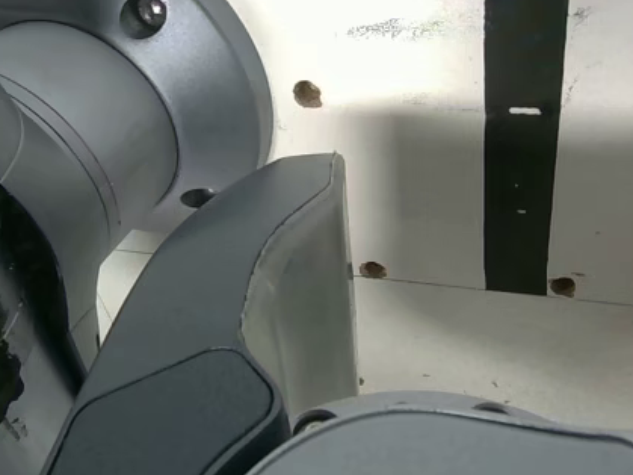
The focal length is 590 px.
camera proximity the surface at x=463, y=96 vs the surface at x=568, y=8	The surface at x=568, y=8
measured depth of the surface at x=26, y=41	0.149m
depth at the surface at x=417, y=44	0.156m
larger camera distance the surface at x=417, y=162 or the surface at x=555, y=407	The surface at x=555, y=407
